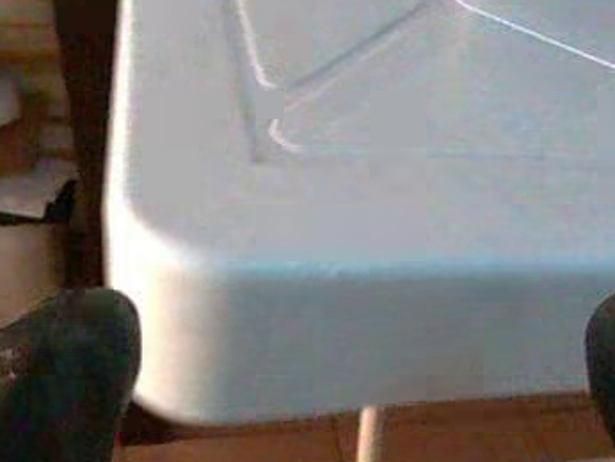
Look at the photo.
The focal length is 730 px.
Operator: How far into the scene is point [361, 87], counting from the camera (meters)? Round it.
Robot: 0.19 m
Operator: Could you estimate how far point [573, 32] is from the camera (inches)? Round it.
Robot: 9 in
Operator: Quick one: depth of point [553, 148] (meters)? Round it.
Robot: 0.17 m
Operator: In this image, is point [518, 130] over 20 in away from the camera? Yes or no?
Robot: no
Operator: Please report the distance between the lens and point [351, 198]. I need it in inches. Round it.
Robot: 6 in
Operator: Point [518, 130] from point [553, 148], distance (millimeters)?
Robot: 10 mm
